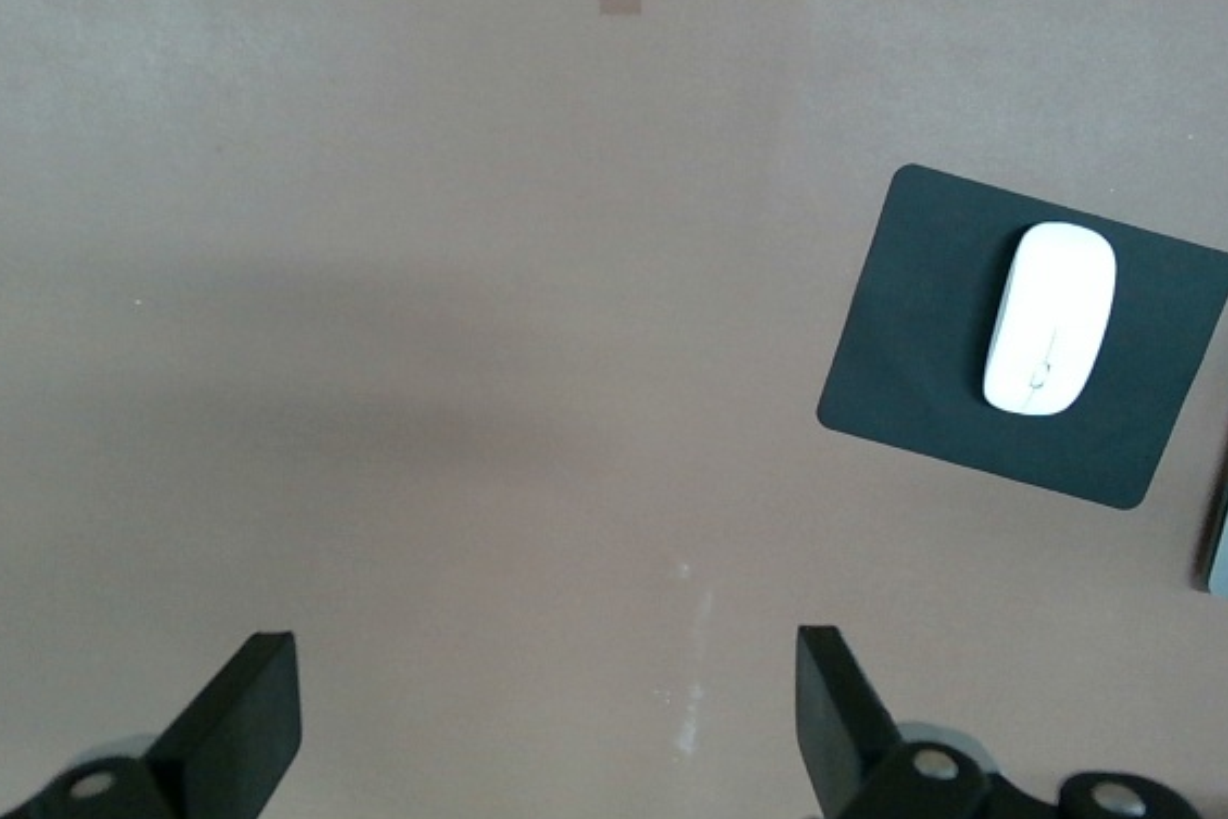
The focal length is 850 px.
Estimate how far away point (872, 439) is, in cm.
50.9
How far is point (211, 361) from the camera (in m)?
0.52
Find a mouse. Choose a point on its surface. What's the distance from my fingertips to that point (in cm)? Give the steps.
Where the fingertips would meet: at (551, 645), depth ≈ 16.4 cm
Mouse: at (1046, 348), depth ≈ 47.1 cm
Ahead = object depth - fingertip depth = 47.1 - 16.4 = 30.7 cm
Right of the fingertips ≈ 25.9 cm
Down from the fingertips ≈ -5.0 cm
Straight-line distance = sqrt(ahead^2 + right^2 + down^2) = sqrt(30.7^2 + 25.9^2 + (-5.0)^2) = 40.5 cm
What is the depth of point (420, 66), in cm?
48.0
